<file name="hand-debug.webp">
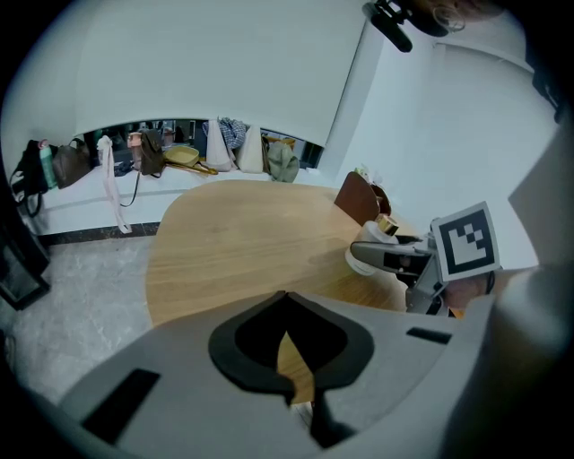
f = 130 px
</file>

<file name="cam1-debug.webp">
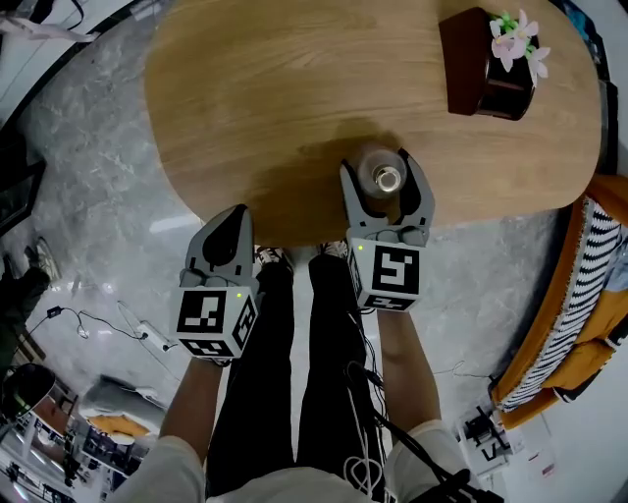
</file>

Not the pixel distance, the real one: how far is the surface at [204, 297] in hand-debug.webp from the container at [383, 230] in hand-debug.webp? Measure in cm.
25.5 cm
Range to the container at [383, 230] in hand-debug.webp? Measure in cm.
18.3 cm
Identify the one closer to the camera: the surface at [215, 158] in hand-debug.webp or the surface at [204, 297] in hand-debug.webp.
The surface at [204, 297] in hand-debug.webp
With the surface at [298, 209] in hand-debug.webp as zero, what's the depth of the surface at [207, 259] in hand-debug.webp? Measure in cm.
-17.8 cm
